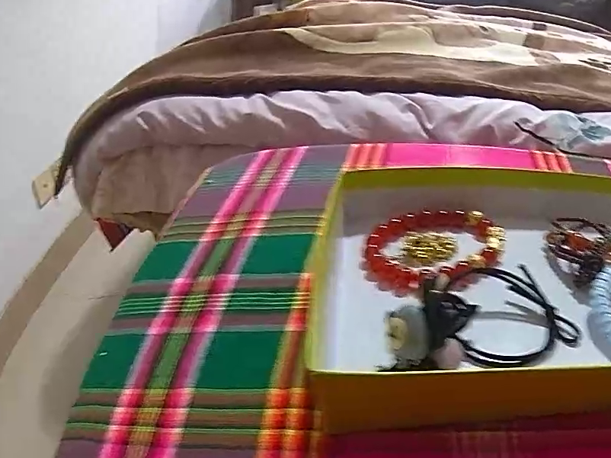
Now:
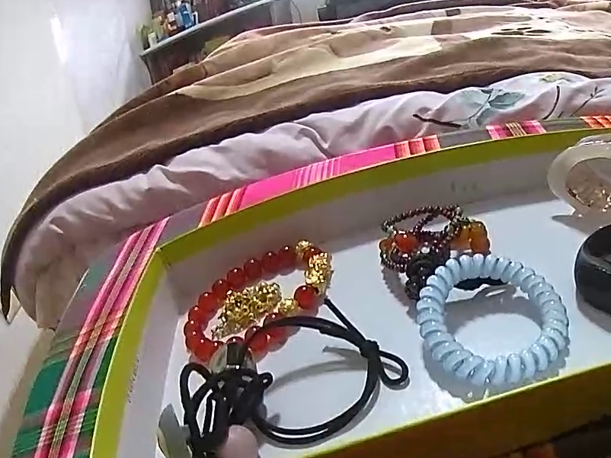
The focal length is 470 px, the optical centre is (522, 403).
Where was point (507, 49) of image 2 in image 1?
[596, 81]
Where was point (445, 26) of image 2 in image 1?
[537, 41]
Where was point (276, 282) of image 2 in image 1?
[451, 237]
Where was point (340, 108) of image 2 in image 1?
[448, 96]
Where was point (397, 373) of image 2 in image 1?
[570, 335]
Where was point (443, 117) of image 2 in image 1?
[540, 132]
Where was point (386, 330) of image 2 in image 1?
[555, 302]
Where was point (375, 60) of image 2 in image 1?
[475, 57]
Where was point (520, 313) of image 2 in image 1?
out of view
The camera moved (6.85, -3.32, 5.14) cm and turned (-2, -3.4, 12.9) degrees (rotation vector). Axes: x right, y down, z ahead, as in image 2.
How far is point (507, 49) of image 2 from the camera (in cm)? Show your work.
Same point in image 1: (596, 81)
Lens distortion: too large to triangulate
Depth by eye ≈ 68.3 cm
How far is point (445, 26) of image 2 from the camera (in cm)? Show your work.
Same point in image 1: (537, 41)
Lens distortion: too large to triangulate
Depth by eye ≈ 89.0 cm
